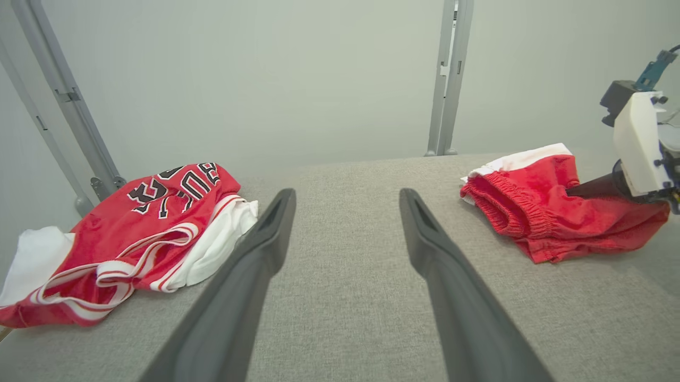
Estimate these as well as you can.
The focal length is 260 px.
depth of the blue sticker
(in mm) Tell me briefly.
The camera can't see the blue sticker from here.
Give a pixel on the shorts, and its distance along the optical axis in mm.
(536, 212), 248 millimeters
